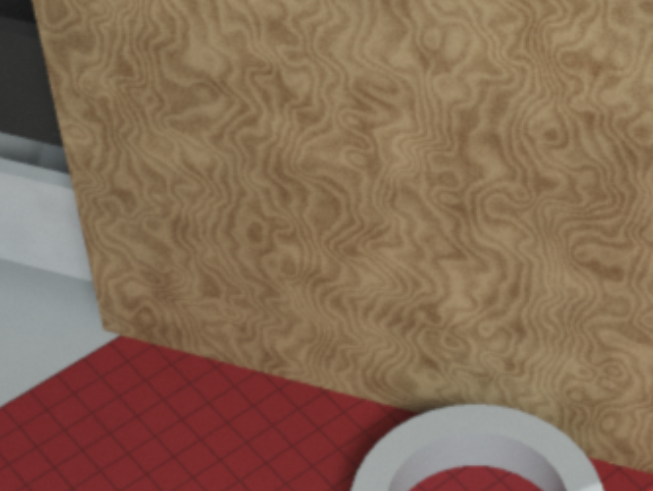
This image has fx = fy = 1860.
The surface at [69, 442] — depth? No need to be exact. 82 cm
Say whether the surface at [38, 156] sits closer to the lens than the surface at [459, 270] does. no
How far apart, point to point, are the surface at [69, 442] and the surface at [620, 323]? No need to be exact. 25 cm
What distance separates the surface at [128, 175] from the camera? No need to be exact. 78 cm
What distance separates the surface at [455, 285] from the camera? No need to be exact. 75 cm
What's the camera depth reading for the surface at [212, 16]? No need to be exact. 69 cm
